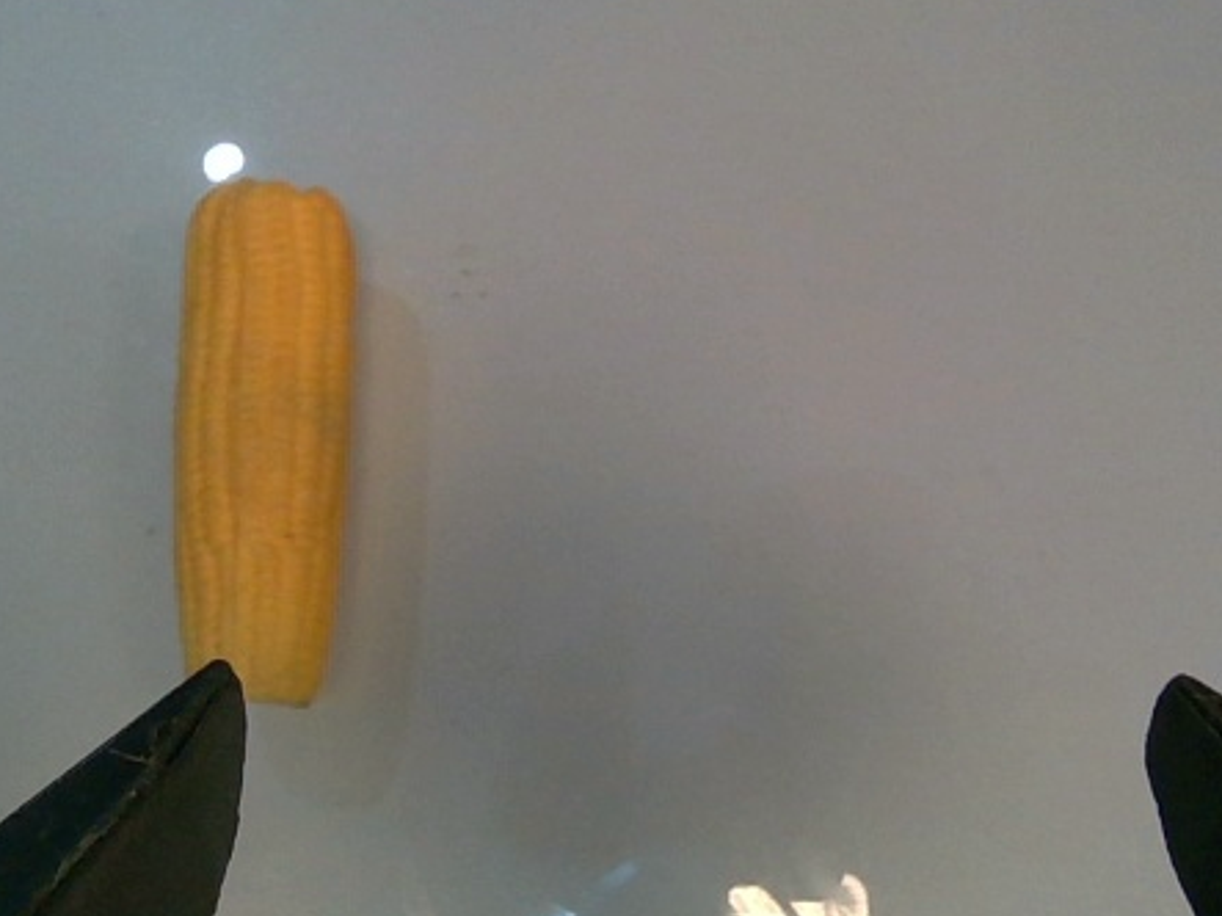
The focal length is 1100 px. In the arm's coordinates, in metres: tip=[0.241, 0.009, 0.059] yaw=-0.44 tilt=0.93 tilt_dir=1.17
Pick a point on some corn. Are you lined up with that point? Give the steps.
Corn: pixel (266, 437)
Going straight down, the gripper lands at: (665, 862)
Offset right in the picture ~ -0.110 m
Offset up in the picture ~ 0.105 m
Picture right, in the arm's axes = (cos(yaw), sin(yaw)) = (cos(-0.44), sin(-0.44)) = (0.905, -0.426)
Picture up, in the arm's axes = (-sin(yaw), cos(yaw)) = (0.426, 0.905)
Move = offset right * picture right + offset up * picture up = -0.110 * (0.905, -0.426) + 0.105 * (0.426, 0.905) = (-0.055, 0.142) m
Goal = tip + move = (0.241, 0.009) + (-0.055, 0.142) = (0.186, 0.151) m
Length of the move = sqrt((-0.055)**2 + 0.142**2) = 0.152 m
Lined up (within 0.02 m)? 0.152 >= 0.02, so no
